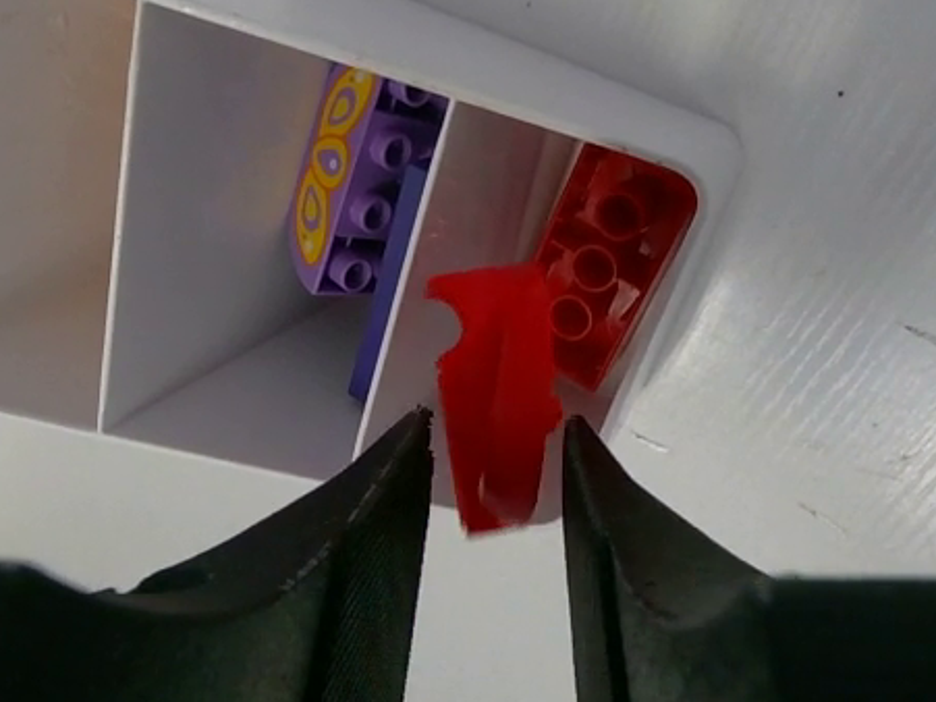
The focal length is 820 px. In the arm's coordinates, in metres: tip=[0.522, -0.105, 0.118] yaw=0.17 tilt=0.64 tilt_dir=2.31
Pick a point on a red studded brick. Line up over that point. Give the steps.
Red studded brick: pixel (602, 256)
Going straight down, the gripper lands at: (494, 429)
Error right in the image ≈ 0.000 m
Error up in the image ≈ 0.018 m
Image right, in the arm's axes = (cos(yaw), sin(yaw)) = (cos(0.17), sin(0.17)) = (0.986, 0.169)
Image up, in the arm's axes = (-sin(yaw), cos(yaw)) = (-0.169, 0.986)
Move = error right × image right + error up × image up = 0.000 × (0.986, 0.169) + 0.018 × (-0.169, 0.986) = (-0.003, 0.018) m
Goal = tip + move = (0.522, -0.105) + (-0.003, 0.018) = (0.519, -0.087) m
Distance to move = √((-0.003)² + 0.018²) = 0.018 m
Already lined up (within 0.02 m)? 0.018 < 0.02, so yes
